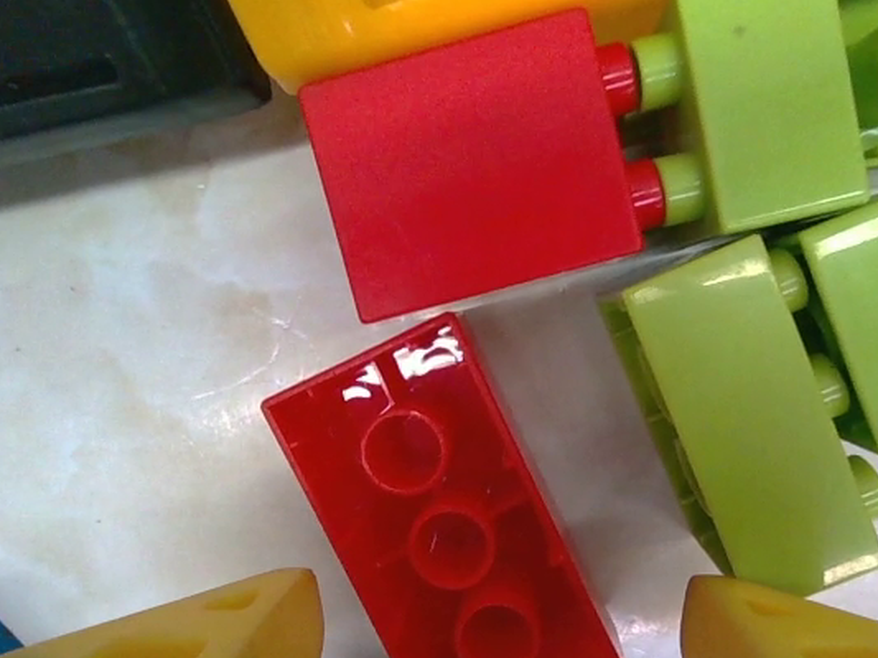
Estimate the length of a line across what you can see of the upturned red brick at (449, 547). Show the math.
Physical span ≈ 3.2 cm
Edge pixels: (357, 593), (544, 501)
Span in pixels = √((544 - 357)² + (593 - 501)²) = 208 px
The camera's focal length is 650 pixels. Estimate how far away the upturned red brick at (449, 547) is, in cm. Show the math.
Depth = focal length · physical span / span in pixels = 650 · 3.2 / 208 = 10.0 cm
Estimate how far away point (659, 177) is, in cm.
8.5
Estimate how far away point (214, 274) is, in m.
0.117
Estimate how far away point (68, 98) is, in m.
0.082
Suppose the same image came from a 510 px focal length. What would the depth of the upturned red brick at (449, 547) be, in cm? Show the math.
Depth = focal length · physical span / span in pixels = 510 · 3.2 / 208 = 7.8 cm
